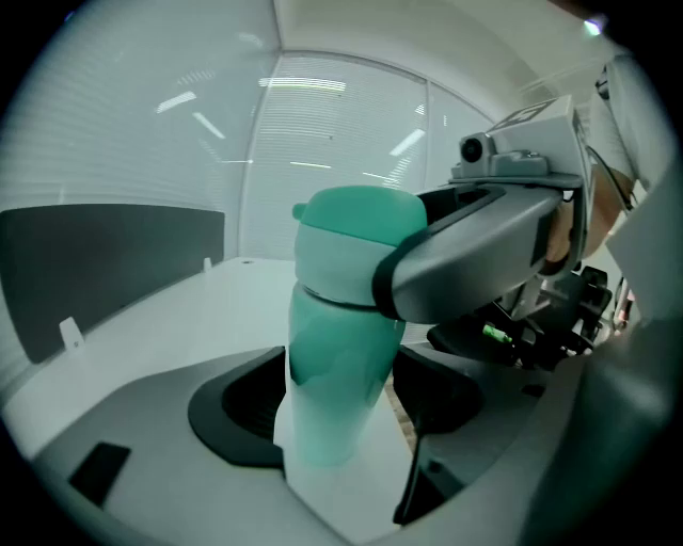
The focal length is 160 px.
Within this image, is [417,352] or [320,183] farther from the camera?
[320,183]

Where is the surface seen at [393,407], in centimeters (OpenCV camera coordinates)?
(7.2, 18.8, 17.3)

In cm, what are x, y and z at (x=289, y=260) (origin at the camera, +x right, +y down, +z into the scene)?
(-31.9, -5.6, 98.7)

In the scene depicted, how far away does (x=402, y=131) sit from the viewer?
0.869 metres

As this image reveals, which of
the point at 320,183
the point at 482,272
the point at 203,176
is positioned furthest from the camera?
the point at 320,183

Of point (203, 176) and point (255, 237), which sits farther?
point (255, 237)

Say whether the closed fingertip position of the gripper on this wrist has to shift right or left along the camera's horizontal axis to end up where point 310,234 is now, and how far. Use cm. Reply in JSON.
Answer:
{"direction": "left", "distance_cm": 1.9}

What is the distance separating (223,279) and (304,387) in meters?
0.614

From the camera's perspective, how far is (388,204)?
46mm

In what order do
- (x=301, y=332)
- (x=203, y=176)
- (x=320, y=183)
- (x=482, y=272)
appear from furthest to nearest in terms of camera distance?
(x=320, y=183), (x=203, y=176), (x=301, y=332), (x=482, y=272)

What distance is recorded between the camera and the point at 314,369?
64mm

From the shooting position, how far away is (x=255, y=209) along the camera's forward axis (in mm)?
885

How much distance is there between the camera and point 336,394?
64mm

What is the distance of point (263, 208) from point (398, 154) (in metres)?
0.947

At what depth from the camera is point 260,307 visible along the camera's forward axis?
39.3 centimetres

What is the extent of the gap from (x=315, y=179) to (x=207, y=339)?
3.100ft

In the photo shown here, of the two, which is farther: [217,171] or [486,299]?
[217,171]

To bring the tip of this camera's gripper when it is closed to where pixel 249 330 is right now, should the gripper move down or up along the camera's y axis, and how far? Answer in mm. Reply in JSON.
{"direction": "down", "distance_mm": 72}

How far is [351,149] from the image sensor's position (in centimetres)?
86.9

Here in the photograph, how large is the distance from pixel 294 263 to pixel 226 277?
1.319 ft

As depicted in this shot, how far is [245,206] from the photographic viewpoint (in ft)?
2.856

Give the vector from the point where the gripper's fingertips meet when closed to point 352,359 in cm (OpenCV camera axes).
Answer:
(-0.3, -1.8, -5.2)

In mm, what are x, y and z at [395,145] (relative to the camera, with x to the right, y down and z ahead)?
(367, -831, 890)

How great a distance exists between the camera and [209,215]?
1.798 ft

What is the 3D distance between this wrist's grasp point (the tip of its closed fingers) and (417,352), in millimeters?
52

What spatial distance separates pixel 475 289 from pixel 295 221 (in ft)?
3.286

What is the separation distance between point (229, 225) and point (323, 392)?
0.991m
